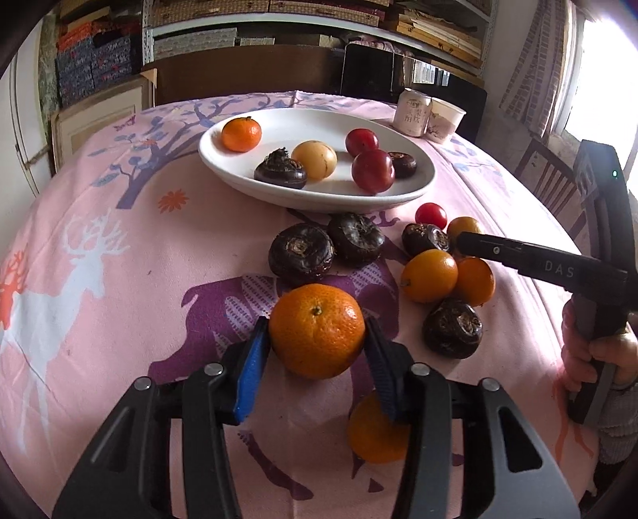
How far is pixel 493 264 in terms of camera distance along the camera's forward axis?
0.637 ft

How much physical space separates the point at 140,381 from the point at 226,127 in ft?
0.832

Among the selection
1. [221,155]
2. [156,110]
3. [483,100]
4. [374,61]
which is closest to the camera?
[221,155]

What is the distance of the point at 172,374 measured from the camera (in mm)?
107

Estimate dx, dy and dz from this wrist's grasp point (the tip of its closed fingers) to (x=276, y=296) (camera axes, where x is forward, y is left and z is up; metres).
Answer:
(0.020, 0.024, 0.014)

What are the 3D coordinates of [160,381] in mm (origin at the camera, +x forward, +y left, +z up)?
(102, 84, -64)

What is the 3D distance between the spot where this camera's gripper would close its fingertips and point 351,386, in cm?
3.9

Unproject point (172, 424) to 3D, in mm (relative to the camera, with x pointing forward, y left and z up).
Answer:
(89, 73, -83)

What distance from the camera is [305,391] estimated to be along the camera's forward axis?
0.114 m

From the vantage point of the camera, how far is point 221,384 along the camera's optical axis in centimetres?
7.2

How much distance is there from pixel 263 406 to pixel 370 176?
0.188 meters

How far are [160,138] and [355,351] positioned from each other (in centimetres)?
40.0

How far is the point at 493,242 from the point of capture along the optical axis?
0.459ft

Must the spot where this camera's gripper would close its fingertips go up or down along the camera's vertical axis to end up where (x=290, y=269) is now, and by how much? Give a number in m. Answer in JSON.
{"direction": "up", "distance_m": 0.031}

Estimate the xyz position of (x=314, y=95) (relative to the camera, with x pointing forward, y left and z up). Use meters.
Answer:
(0.507, 0.004, 0.415)

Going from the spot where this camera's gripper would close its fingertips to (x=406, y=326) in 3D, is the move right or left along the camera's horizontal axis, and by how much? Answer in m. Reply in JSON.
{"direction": "right", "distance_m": 0.059}

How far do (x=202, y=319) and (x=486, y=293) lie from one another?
18.9 centimetres

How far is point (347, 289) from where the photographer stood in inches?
6.31

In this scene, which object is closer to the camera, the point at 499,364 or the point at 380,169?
the point at 499,364

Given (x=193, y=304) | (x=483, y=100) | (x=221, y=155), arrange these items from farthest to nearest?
1. (x=483, y=100)
2. (x=221, y=155)
3. (x=193, y=304)

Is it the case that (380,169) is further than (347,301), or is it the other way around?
(380,169)

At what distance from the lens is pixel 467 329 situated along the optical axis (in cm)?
12.4

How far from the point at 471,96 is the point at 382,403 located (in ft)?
5.406

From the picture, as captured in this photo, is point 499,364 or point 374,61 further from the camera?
point 374,61

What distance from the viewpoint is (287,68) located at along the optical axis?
85.5 centimetres

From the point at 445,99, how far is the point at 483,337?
143.5cm

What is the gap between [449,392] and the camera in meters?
0.062
